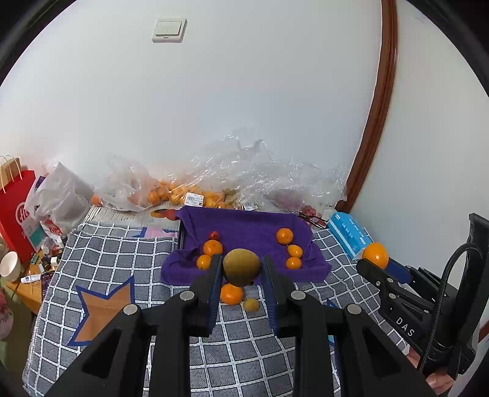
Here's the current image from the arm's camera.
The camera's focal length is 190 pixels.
What's the depth to the purple cloth (cm)? Leave out the unit. Answer: 48.9
Is the small olive-green round fruit at column 241, row 265 more than 4.1 cm wide, edge to edge? Answer: No.
How distant is the small olive-green round fruit at column 241, row 265 from the purple cloth at column 241, row 229 (cm)? Leave out the unit. Answer: 37.6
Report the depth value at the small olive-green round fruit at column 241, row 265. Give it in cm. Leave out the unit. Answer: 11.3
